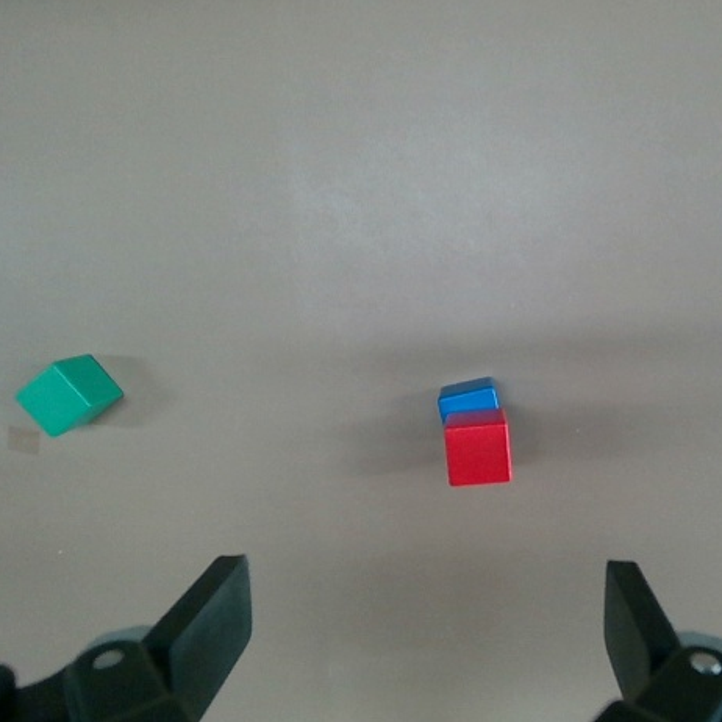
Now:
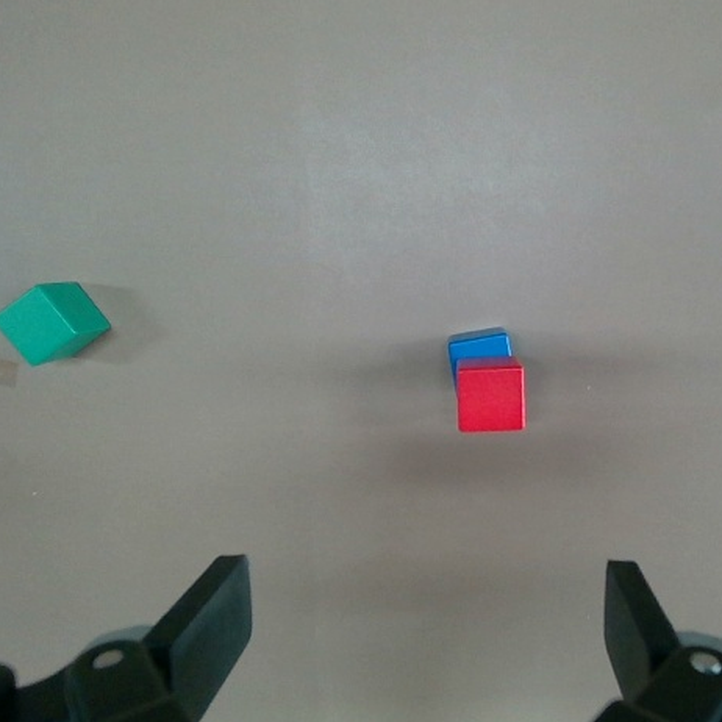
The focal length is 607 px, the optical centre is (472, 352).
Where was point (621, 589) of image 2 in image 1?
on the gripper
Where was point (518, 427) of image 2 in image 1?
[505, 479]
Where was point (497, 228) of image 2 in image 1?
[481, 284]
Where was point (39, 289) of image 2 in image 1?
[56, 366]
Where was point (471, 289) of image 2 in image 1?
[459, 342]
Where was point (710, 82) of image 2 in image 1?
[677, 133]
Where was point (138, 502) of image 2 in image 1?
[156, 556]
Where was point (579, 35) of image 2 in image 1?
[548, 97]
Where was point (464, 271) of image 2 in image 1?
[452, 325]
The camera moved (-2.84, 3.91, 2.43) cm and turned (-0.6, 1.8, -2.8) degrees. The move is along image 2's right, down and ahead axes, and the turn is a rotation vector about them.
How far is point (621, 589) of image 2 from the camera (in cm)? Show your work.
Same point in image 1: it moves with the camera, so can't triangulate
Depth ~ 13.3 cm
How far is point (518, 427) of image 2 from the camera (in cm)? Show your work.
Same point in image 1: (505, 479)
Lens distortion: small
With the camera's turn undone = (505, 479) rotated by (0.6, -1.8, 2.8) degrees = (480, 473)
Shift in y = 473 - 427 = 46 px
Pixels from centre = 473 - 352 = 121 px
Depth = (focal length * move down - pixels from centre * move ahead) / shift = (607 * 3.91 - 121 * 2.43) / 46 = (2373.37 - 294.03) / 46 = 2079.34 / 46 = 45.2 cm
